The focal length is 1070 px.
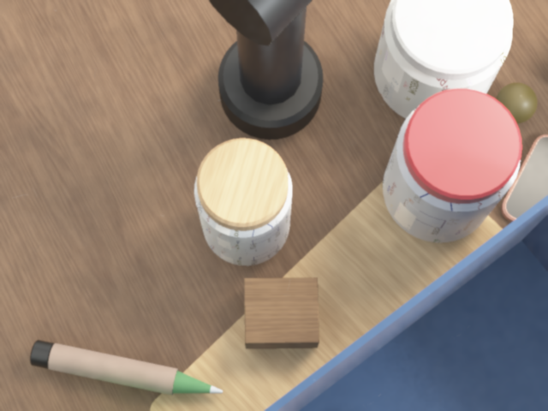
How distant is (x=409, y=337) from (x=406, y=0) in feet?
0.77

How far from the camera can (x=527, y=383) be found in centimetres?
74.5

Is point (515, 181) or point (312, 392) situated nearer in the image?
point (312, 392)

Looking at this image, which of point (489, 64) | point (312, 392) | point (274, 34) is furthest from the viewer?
point (489, 64)

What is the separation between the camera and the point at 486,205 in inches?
26.87

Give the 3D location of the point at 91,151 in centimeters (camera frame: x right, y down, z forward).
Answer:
(-13.5, -4.0, 79.0)

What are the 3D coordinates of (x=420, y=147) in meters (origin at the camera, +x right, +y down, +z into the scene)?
(0.092, -0.036, 0.672)

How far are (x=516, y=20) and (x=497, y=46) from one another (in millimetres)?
126

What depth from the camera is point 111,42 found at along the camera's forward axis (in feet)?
2.67

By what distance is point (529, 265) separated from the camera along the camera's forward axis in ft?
2.52

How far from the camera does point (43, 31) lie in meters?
0.81

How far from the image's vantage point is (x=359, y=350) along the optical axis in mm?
604

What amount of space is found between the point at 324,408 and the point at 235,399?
0.205 feet

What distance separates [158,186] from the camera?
0.78 metres

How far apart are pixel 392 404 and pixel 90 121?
0.991 ft

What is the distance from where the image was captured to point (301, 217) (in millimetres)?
778

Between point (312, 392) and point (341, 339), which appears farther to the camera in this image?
point (341, 339)
